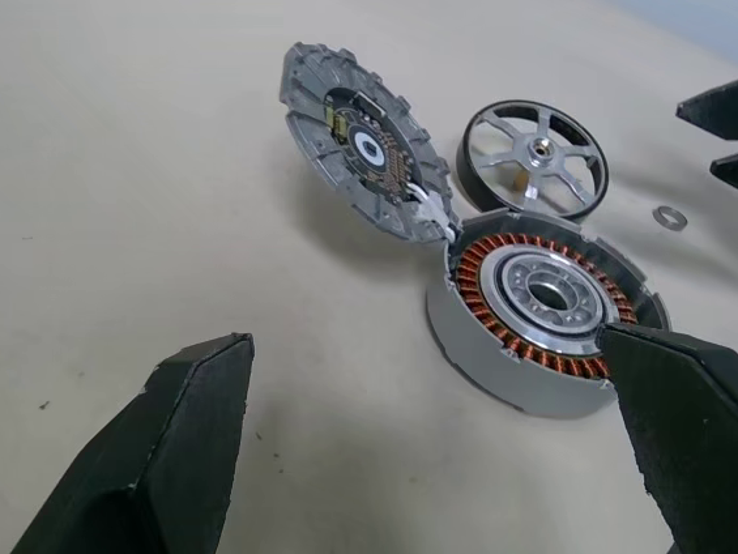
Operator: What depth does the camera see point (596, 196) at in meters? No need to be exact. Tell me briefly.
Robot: Maybe 0.23 m.
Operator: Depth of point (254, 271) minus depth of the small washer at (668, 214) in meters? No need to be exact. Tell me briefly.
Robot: Approximately -0.09 m.
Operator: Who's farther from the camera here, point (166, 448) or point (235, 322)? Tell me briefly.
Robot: Point (235, 322) is more distant.
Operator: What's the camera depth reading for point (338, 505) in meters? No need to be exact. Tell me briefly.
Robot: Looks like 0.13 m.
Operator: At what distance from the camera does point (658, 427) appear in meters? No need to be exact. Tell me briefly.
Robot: The depth is 0.08 m.
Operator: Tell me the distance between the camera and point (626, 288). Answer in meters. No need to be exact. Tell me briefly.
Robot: Around 0.19 m.
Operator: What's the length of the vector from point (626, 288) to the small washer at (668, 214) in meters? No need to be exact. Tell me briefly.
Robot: That's roughly 0.11 m.
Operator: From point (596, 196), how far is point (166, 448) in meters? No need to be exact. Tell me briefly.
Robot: approx 0.22 m
